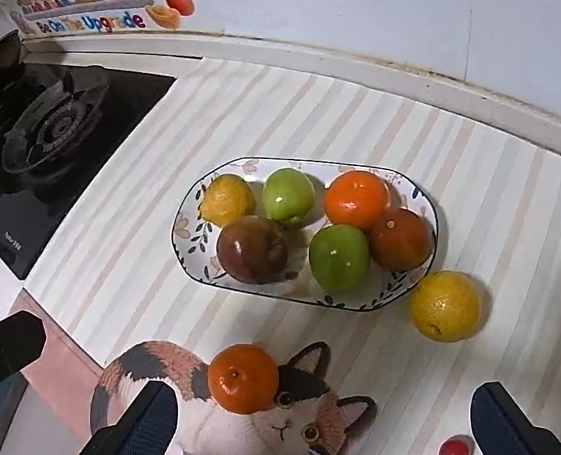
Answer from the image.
**How far is it from the oval plate @ (188,237) over to the striped bench @ (556,250)? Report lengths in inches. Round it. Don't use digits.**
Sixteen inches

**How much distance separates the camera from the oval plate @ (188,237)? Report lengths in inches. Round it. Don't use digits.**
Eighteen inches

**Please determine how far apart the spot at (544,217) and the gas stove @ (56,132) are. Report lengths in inches. Round it. Don't use digits.**
Thirty inches

**What's the range from the camera to the gas stove @ (56,132)? Report lengths in inches. Round it. Don't use digits.**
Twenty-six inches

**I want to know how far the striped bench @ (556,250) is from the camera. Report lengths in inches. Round it. Don't use digits.**
Fourteen inches

**In this image, which is closer: the spot at (10,111) or the spot at (253,294)?**
The spot at (253,294)

